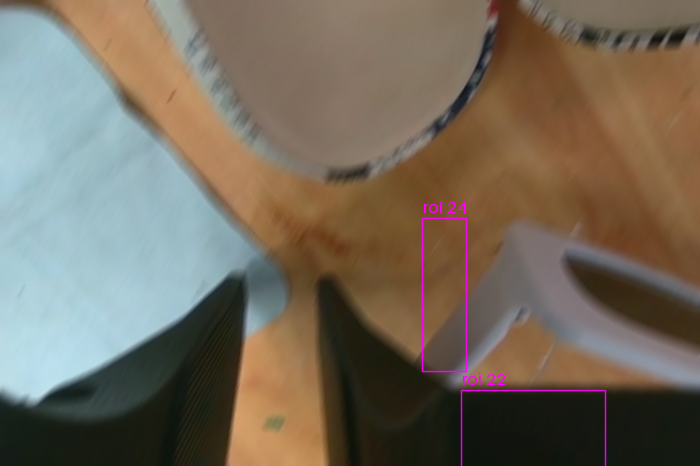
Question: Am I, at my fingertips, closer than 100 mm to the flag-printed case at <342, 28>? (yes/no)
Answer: Yes

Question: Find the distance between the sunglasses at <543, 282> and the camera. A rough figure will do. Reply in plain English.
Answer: That's 105 mm.

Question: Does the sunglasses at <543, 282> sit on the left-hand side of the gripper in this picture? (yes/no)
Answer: No

